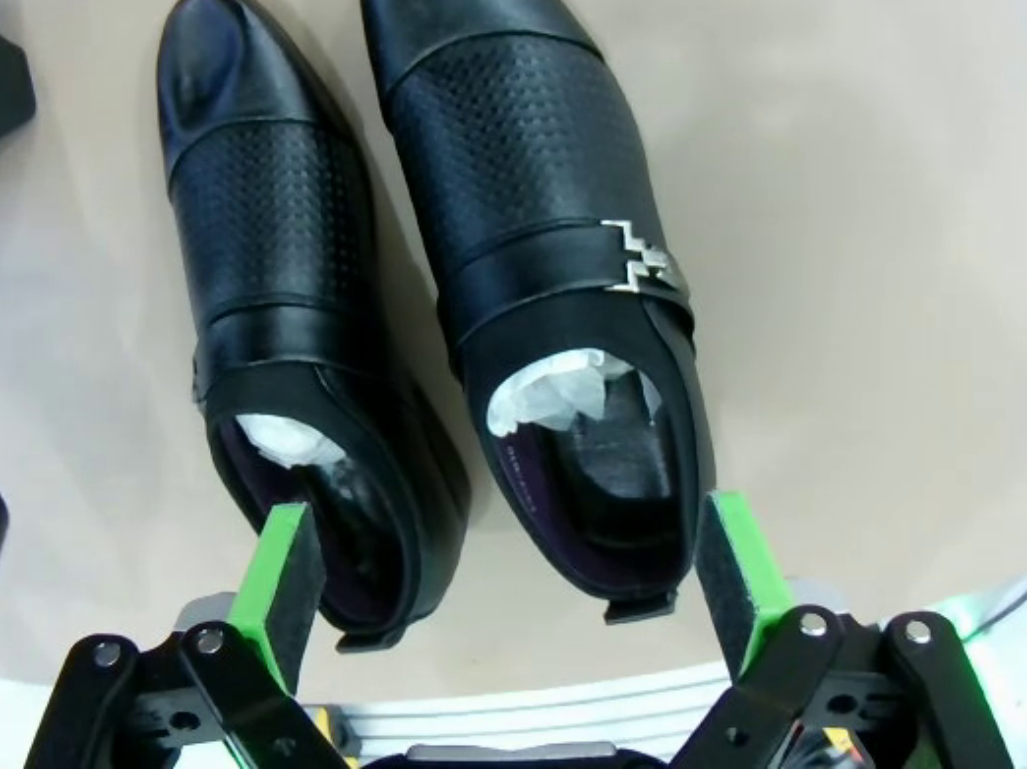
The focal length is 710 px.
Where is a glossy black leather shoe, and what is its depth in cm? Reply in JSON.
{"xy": [317, 419], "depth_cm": 22.9}
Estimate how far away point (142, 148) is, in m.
0.31
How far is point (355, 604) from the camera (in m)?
0.26
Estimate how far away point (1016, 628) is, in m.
0.41
